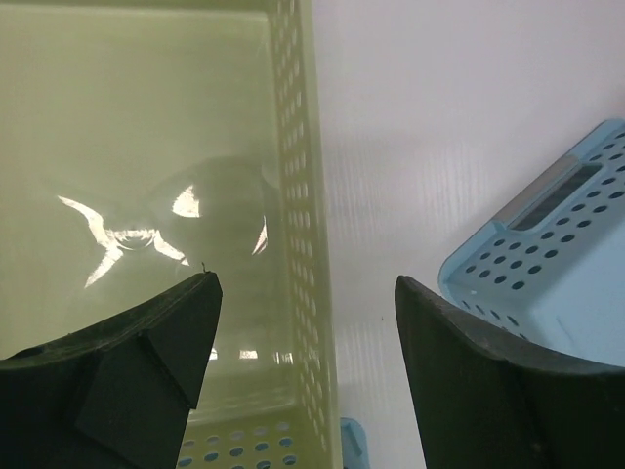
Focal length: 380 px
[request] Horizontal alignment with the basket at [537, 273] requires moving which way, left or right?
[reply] Right.
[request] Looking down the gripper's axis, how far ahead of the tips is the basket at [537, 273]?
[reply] 0.05 metres.
